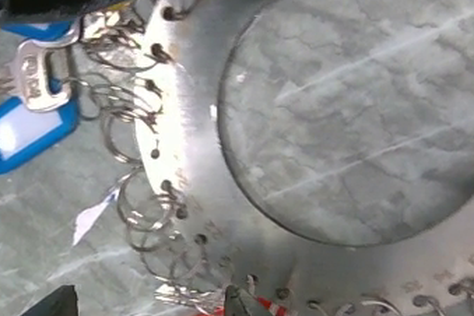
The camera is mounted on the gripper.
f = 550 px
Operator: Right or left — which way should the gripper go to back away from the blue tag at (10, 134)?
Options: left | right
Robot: right
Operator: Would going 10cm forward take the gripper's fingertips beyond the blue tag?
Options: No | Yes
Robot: Yes
